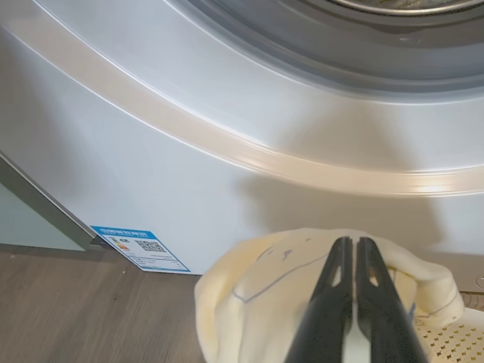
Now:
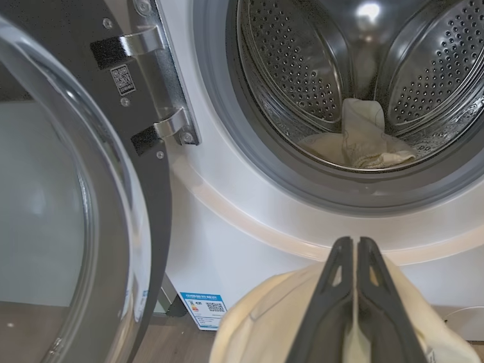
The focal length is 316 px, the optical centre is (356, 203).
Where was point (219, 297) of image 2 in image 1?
[150, 234]
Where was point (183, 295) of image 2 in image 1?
[97, 230]
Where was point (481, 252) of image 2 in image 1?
out of view
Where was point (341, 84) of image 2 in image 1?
out of view
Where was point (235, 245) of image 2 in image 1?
[143, 153]
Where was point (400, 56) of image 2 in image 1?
out of view
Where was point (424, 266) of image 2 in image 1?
[483, 198]
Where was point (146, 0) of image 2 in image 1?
out of view
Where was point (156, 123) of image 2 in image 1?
out of view
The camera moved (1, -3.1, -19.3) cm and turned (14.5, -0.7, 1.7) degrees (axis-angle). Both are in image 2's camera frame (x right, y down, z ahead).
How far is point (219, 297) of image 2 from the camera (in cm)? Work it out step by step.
Same point in image 1: (150, 234)
Lens distortion: small
With the camera's turn undone = (150, 234) rotated by (-14.5, 0.7, -1.7) degrees = (145, 325)
Disparity in x = 145 - 219 = -74 px
Pixels from centre = 145 - 356 = -211 px
Depth = (focal length * move right - pixels from centre * move ahead) / disparity = (316 * 1 - (-211) * (-19.3)) / (-74) = (316 - 4072.3) / (-74) = -3756.3 / (-74) = 50.8 cm
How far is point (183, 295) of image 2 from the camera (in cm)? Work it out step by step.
Same point in image 1: (97, 230)
Lens distortion: too large to triangulate
Depth: about 50.5 cm
